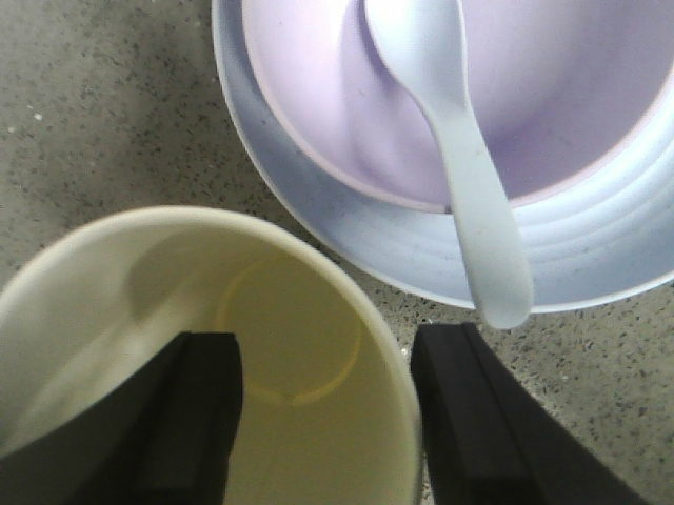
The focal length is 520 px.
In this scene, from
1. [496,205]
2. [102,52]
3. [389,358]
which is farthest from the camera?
[102,52]

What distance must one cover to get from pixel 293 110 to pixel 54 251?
10.2 centimetres

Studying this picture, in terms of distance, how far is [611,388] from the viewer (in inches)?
8.69

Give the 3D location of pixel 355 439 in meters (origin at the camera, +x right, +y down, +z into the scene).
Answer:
(0.007, 0.053, 0.136)

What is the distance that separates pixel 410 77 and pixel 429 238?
64 millimetres

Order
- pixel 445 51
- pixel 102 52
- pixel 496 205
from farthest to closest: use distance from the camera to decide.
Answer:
1. pixel 102 52
2. pixel 445 51
3. pixel 496 205

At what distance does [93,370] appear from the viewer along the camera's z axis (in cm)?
13.0

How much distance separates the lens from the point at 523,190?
0.162 metres

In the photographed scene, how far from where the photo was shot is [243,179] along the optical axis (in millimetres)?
234

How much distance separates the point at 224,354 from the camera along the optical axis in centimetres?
9.5

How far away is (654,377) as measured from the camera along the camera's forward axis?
0.219 m

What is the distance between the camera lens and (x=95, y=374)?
131mm

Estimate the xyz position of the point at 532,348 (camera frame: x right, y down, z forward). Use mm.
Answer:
(87, 49, 224)

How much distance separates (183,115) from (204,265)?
0.365ft

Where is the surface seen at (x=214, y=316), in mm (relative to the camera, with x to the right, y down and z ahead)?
(-40, 29, 185)

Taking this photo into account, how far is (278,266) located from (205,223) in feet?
0.282

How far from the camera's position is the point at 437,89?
0.178 m

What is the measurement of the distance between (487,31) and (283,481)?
179 millimetres

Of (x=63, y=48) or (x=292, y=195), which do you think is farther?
(x=63, y=48)

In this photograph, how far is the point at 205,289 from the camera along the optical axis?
0.170m

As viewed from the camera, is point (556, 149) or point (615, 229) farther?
point (615, 229)

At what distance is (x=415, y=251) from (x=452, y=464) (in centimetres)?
13.7

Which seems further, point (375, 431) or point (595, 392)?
point (595, 392)
